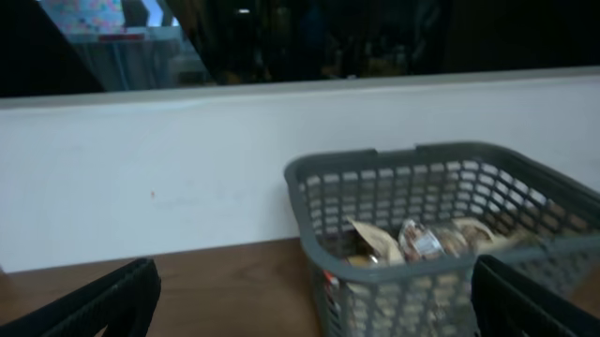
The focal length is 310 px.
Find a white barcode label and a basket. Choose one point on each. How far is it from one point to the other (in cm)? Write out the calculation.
White barcode label: at (427, 246), depth ≈ 52.2 cm
Basket: at (432, 183), depth ≈ 62.0 cm
Difference in the image plane ≈ 11.5 cm
Depth difference = 62.0 - 52.2 = 9.8 cm
Straight-line distance = √(difference in the image plane² + depth difference²) = √(11.5² + 9.8²) = 15.1 cm
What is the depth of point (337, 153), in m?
0.567
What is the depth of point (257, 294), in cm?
62.6
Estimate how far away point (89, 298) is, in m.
0.067
